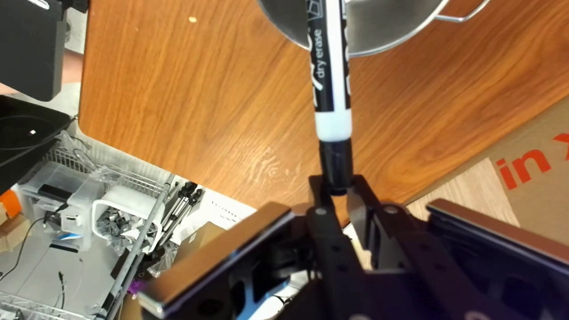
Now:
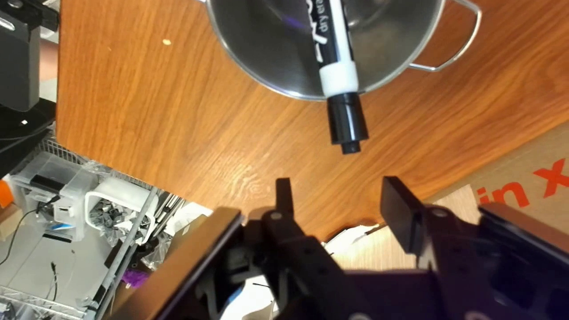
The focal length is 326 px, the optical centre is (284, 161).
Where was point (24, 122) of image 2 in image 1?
[32, 131]
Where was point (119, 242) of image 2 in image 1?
[126, 250]
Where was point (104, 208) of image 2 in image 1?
[110, 217]
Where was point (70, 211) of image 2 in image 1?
[78, 220]
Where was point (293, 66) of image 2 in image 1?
hidden
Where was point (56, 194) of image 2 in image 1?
[63, 203]
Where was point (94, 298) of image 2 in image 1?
[103, 306]
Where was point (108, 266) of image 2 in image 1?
[115, 276]
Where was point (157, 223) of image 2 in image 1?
[164, 231]
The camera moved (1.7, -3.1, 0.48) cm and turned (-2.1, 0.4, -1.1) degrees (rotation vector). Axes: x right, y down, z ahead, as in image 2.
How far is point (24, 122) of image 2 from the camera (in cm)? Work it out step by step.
In image 1: (32, 131)
Lens distortion: small
Corrected for the turn = (32, 131) rotated by (2.1, -0.4, 1.1) degrees = (28, 114)
Shift in y = 114 - 122 = -8 px, too small to triangulate
Estimated depth ≈ 130.6 cm
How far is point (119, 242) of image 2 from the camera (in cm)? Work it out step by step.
In image 1: (126, 250)
Lens distortion: small
Corrected for the turn = (126, 250) rotated by (2.1, -0.4, 1.1) degrees = (123, 235)
Shift in y = 235 - 242 = -7 px, too small to triangulate
Estimated depth ≈ 162.4 cm
